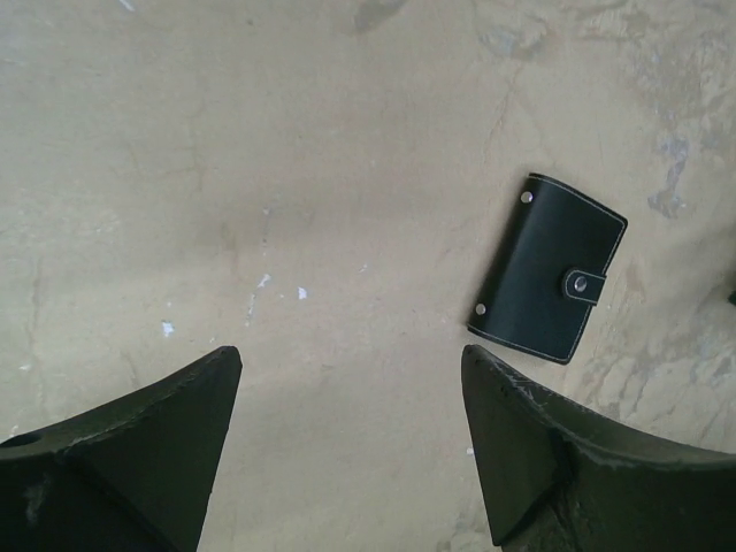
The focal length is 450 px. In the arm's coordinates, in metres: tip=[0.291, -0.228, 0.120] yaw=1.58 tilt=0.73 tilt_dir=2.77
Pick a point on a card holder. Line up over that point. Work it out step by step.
Card holder: pixel (543, 286)
Where the gripper would land: (295, 295)
Offset right in the image ≈ 0.150 m
Offset up in the image ≈ 0.000 m
Image right, in the arm's axes = (cos(yaw), sin(yaw)) = (cos(1.58), sin(1.58)) = (-0.009, 1.000)
Image up, in the arm's axes = (-sin(yaw), cos(yaw)) = (-1.000, -0.009)
Move = offset right × image right + offset up × image up = 0.150 × (-0.009, 1.000) + 0.000 × (-1.000, -0.009) = (-0.001, 0.150) m
Target = tip + move = (0.291, -0.228) + (-0.001, 0.150) = (0.290, -0.078) m
Distance to move = √((-0.001)² + 0.150²) = 0.150 m
Lined up before moving (within 0.02 m)? 0.150 ≥ 0.02, so no
